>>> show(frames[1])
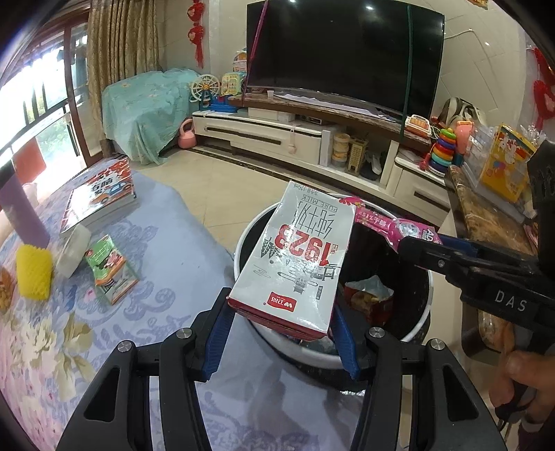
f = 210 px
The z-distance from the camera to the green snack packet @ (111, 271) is 16cm.
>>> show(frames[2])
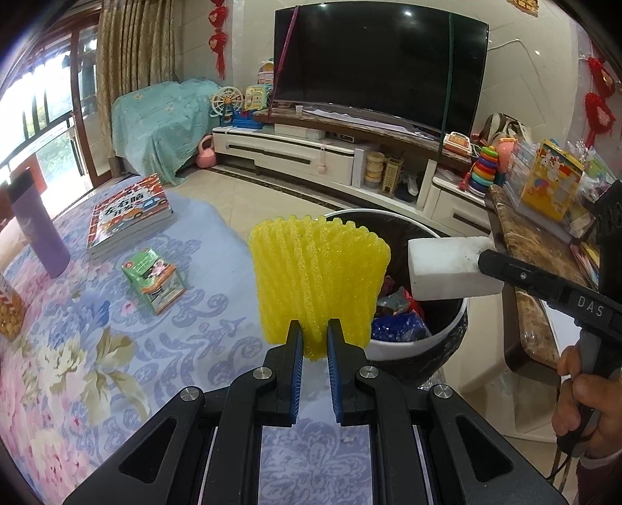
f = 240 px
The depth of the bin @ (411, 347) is 18cm.
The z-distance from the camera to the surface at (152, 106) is 118cm.
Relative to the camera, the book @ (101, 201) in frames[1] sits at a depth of 23cm.
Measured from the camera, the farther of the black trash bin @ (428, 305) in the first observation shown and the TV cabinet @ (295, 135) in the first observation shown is the TV cabinet.
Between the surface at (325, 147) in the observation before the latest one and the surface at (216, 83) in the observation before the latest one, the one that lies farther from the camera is the surface at (216, 83) in the observation before the latest one.
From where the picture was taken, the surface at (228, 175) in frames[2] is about 147cm away.
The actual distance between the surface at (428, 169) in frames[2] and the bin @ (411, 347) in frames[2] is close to 102cm.
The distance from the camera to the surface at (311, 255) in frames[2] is 10cm.
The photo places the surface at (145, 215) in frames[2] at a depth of 27cm.
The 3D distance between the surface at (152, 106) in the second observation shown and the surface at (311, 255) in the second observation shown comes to 202cm.
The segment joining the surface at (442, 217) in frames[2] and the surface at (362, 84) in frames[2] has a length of 79cm.
